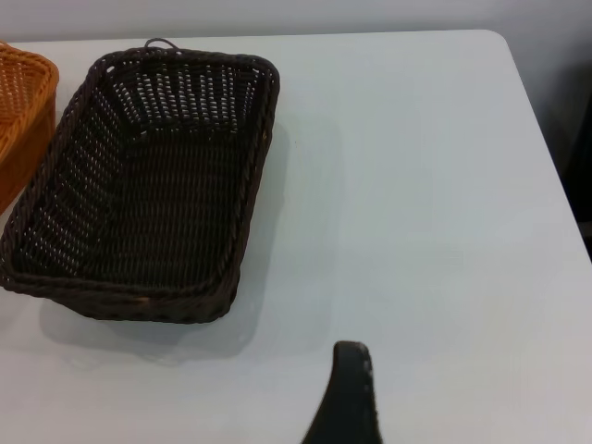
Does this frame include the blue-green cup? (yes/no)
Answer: no
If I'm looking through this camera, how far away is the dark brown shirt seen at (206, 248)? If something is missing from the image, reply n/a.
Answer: n/a
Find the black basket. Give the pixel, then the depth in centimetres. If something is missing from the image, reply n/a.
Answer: (139, 185), 59.3 cm
